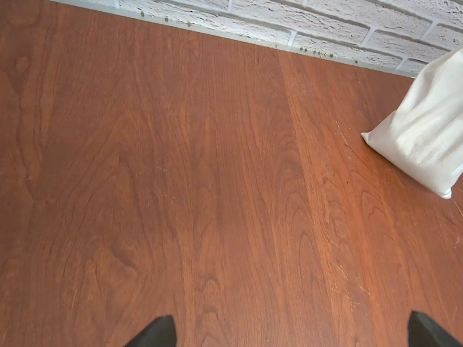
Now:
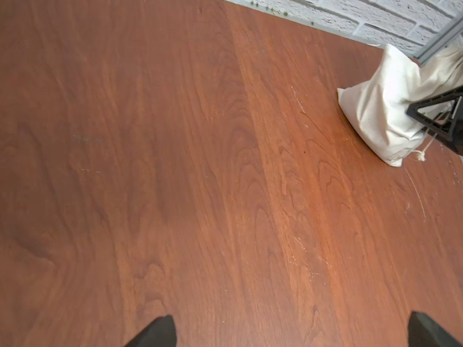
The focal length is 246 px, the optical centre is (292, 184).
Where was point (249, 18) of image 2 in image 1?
[299, 62]
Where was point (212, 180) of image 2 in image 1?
[262, 207]
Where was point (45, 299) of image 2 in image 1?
[129, 302]
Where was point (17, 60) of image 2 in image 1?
[123, 109]
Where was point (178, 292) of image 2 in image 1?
[230, 307]
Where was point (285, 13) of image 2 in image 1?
[331, 55]
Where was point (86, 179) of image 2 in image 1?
[164, 203]
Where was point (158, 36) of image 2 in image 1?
[223, 83]
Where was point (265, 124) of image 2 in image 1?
[310, 156]
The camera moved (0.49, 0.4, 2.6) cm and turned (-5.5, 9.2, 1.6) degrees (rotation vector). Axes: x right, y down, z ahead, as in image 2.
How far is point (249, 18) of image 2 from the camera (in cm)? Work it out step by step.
Match in image 1: (299, 62)
Lens distortion: small, but non-square pixels can throw off triangulation
Depth ~ 44.9 cm
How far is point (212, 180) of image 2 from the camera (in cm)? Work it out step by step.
Match in image 1: (262, 207)
Lens distortion: small
With the camera's turn undone = (262, 207) rotated by (5.5, -9.2, -1.6) degrees = (221, 185)
Shift in x = 221 - 212 = 9 px, too small to triangulate
Depth ~ 31.7 cm
